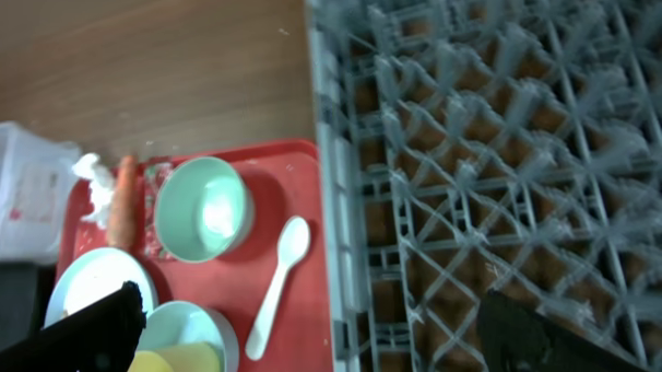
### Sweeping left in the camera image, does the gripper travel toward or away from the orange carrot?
toward

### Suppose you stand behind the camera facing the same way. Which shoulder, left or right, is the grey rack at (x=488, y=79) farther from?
left

